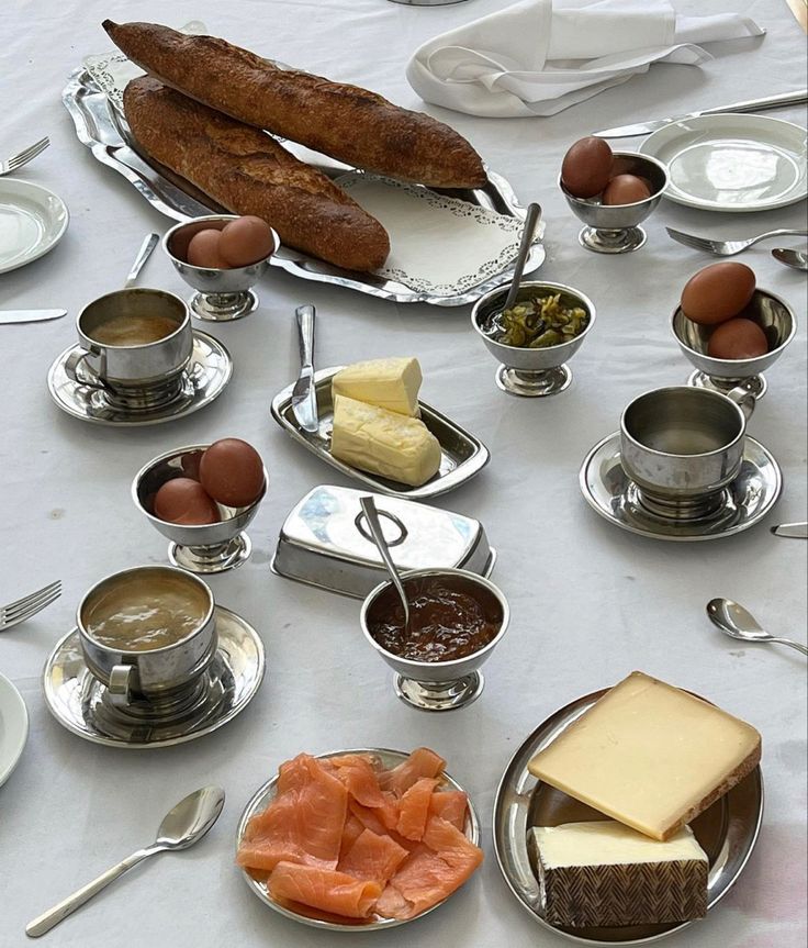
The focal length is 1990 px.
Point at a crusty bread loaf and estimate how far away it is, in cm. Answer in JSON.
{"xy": [304, 106], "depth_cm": 171.9}
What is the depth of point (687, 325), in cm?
147.3
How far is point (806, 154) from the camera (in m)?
1.76
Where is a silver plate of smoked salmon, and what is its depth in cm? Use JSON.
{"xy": [359, 839], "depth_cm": 111.5}
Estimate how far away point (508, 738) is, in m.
1.20
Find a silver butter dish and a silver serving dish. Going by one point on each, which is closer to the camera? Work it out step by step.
Silver butter dish: at (352, 548), depth ≈ 129.4 cm
Silver serving dish: at (200, 204), depth ≈ 172.8 cm
Comparison: 129.4 < 172.8
Answer: silver butter dish
